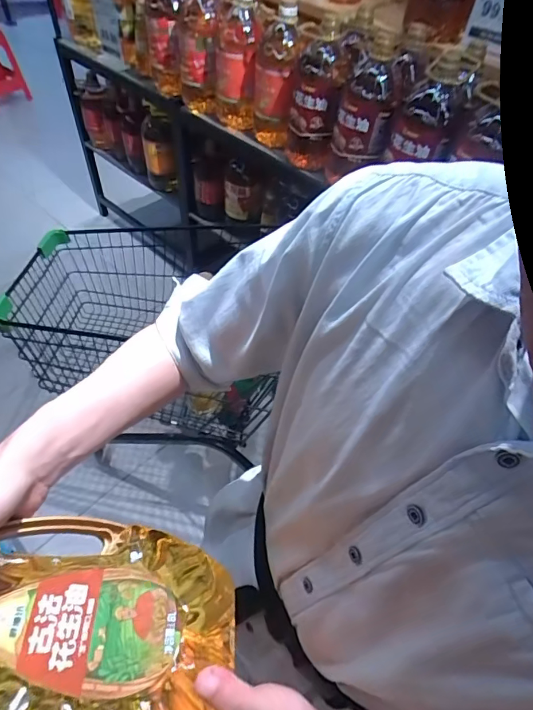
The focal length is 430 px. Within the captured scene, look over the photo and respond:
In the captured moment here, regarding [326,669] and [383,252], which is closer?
[383,252]

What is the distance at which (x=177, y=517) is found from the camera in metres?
1.444

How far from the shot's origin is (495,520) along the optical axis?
0.716ft

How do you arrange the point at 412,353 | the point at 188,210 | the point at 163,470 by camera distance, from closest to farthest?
the point at 412,353
the point at 163,470
the point at 188,210

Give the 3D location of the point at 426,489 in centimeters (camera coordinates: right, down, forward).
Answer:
(9.2, 7.8, 24.9)

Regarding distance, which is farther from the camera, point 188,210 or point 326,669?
point 188,210

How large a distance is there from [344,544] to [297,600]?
0.341ft

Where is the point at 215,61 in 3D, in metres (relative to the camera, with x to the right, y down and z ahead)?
(-0.154, -0.891, 1.312)

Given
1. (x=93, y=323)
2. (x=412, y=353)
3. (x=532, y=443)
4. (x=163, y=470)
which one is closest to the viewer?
(x=532, y=443)

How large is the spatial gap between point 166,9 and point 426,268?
1.583 metres

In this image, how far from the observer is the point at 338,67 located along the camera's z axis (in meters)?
1.161

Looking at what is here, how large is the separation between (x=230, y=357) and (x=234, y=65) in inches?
48.36

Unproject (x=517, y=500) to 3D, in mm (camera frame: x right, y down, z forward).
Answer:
(122, 71, 209)

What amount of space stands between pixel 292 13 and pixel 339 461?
1.359 meters

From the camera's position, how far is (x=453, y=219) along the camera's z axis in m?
0.253

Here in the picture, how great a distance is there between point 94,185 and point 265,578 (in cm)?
232.5

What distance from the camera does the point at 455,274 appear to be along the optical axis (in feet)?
0.703

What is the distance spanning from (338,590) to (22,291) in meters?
1.018

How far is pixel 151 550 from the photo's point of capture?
0.350 metres

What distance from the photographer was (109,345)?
1.243 m

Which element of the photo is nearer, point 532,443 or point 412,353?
point 532,443

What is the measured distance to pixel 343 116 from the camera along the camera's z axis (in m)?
1.102

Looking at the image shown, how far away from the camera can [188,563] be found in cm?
35.7
